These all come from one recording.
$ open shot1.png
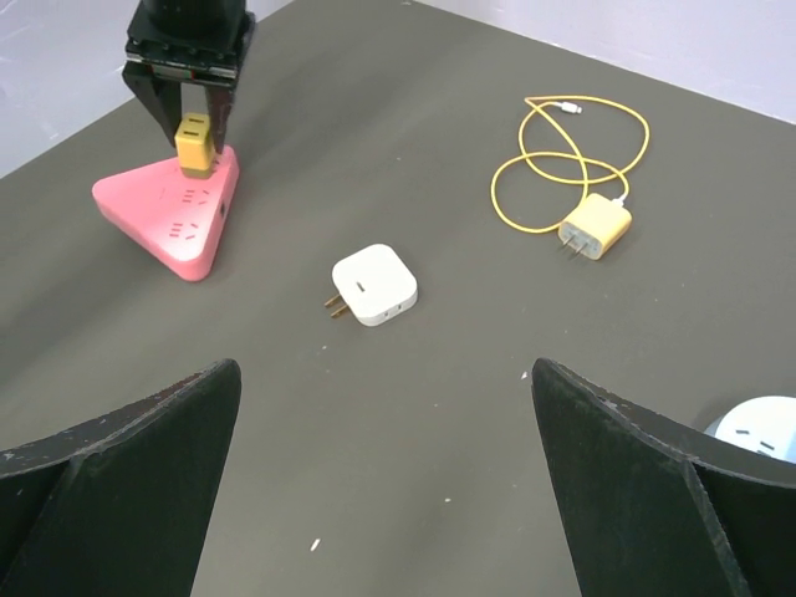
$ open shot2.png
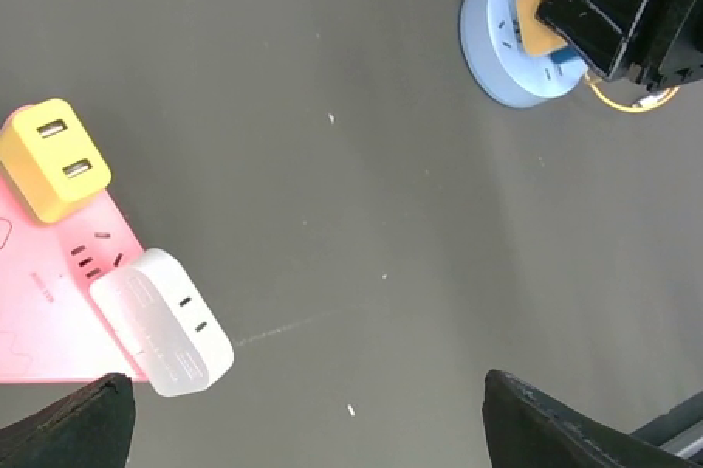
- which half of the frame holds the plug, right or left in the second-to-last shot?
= right
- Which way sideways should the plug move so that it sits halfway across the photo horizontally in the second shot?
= right
